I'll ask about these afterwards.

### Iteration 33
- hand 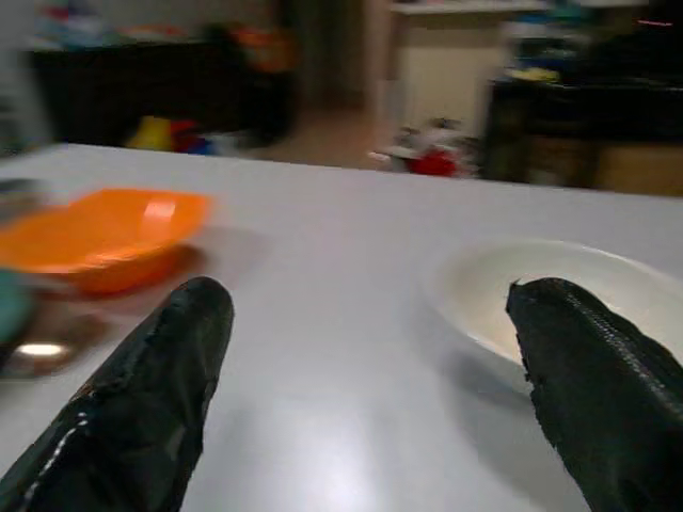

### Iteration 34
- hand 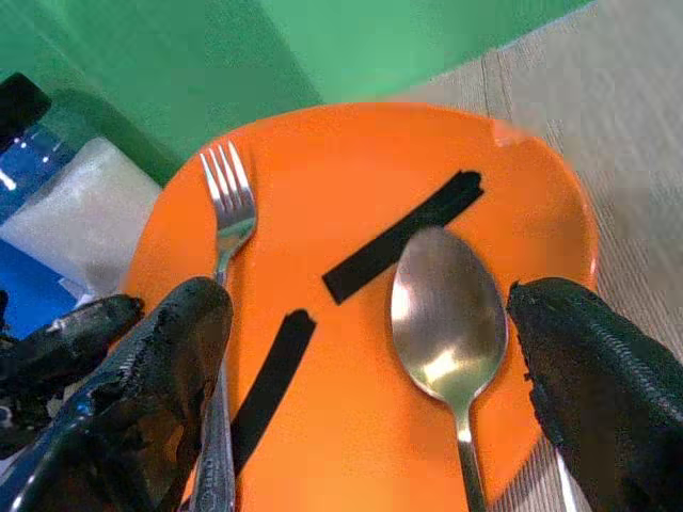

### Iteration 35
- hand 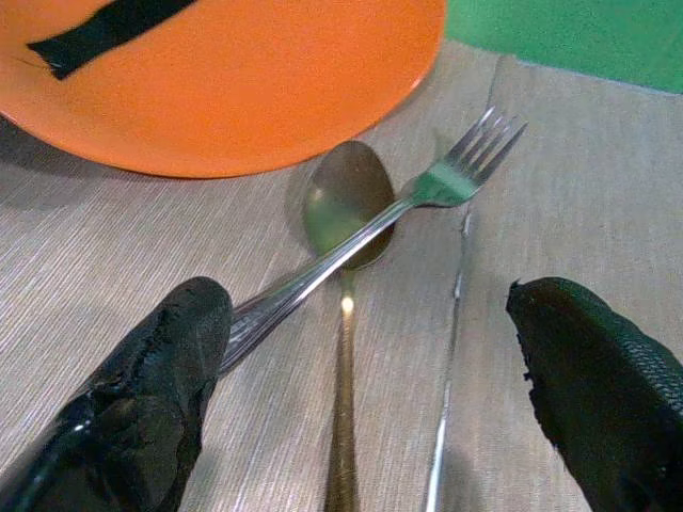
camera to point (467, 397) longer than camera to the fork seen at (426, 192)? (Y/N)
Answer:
N
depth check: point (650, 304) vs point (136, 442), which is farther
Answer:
point (650, 304)
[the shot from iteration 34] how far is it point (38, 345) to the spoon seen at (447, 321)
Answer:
19.9 centimeters
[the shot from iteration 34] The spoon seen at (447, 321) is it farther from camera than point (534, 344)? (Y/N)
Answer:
Y
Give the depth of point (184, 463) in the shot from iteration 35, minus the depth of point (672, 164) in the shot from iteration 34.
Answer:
-10.6 centimeters
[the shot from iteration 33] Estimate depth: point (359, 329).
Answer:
34.2 centimeters
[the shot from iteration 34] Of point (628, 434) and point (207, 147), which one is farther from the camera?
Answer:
point (207, 147)
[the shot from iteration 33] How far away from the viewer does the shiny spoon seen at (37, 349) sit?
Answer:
31.3 centimeters
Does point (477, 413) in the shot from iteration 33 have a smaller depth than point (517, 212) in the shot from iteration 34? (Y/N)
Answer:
N
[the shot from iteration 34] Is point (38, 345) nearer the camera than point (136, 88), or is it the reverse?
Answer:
point (38, 345)
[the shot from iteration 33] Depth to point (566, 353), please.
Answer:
7.8 centimeters
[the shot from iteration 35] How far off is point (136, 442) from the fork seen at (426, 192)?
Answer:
17.1 centimeters
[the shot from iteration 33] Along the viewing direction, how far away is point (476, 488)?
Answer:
22.8 centimeters
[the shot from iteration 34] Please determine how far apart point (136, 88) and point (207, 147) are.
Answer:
15.1 centimeters
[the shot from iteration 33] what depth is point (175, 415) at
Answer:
7.0 centimeters
